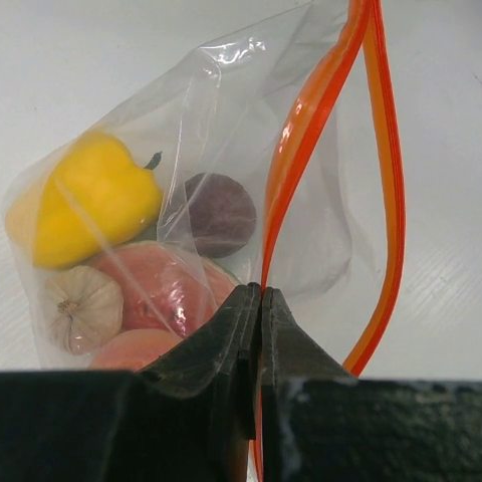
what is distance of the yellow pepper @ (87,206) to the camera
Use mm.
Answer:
271 millimetres
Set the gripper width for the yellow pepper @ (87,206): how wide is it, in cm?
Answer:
8.6 centimetres
